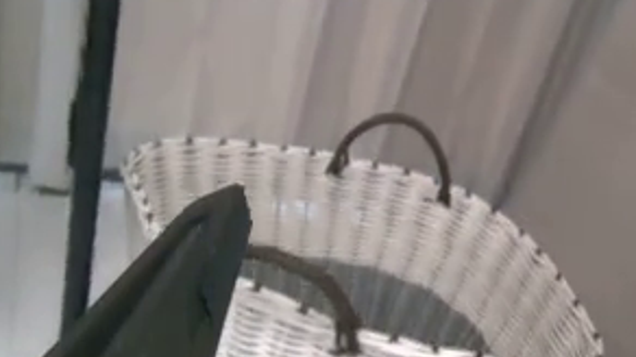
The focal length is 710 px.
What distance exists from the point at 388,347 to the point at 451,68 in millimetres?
1203

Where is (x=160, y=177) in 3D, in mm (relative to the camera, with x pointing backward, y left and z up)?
(-816, 168, 0)

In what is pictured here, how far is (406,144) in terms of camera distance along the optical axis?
1.734 m

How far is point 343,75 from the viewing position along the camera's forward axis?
1.615m

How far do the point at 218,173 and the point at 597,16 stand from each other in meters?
1.154

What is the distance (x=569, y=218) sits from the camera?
140.5cm

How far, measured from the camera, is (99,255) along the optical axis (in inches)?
52.81

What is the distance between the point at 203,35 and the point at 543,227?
0.807m

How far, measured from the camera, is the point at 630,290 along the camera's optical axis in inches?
48.40

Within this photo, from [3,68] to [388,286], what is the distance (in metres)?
0.878

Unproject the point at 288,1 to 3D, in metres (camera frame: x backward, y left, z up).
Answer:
(-1.497, 0.054, 0.361)

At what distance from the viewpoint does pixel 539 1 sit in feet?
5.411

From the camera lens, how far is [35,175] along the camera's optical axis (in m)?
1.484

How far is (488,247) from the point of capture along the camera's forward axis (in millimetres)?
825

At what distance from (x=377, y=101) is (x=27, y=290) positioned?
825mm

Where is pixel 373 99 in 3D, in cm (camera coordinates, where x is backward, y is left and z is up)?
(-165.9, -13.2, 18.4)

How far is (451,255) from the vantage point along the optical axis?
2.812ft

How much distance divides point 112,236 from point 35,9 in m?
0.417
